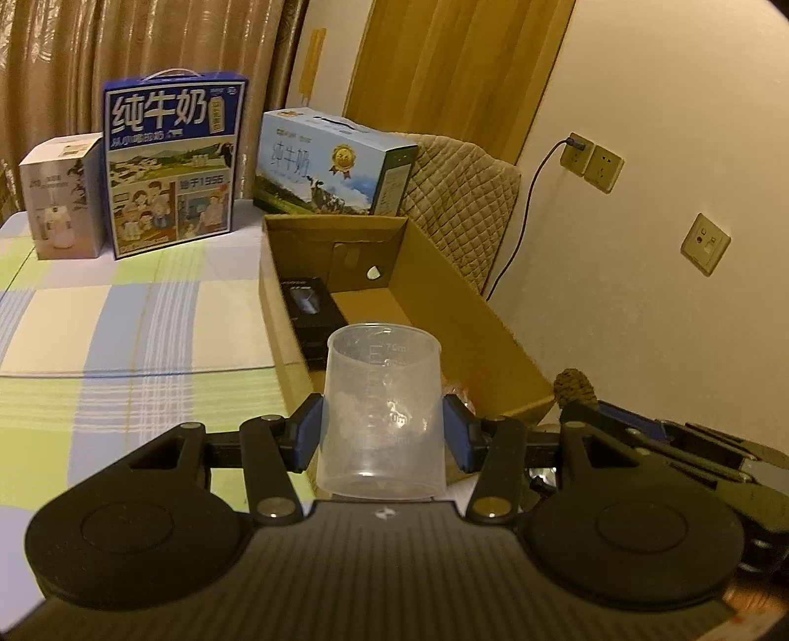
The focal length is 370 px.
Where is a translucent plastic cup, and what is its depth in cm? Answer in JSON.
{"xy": [382, 428], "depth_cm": 12.7}
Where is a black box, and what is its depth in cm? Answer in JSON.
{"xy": [313, 312], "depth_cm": 41.7}
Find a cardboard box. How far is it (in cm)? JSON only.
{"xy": [319, 163], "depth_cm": 58.9}
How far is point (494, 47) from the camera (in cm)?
66.0
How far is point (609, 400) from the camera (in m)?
0.713
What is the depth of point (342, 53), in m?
0.680
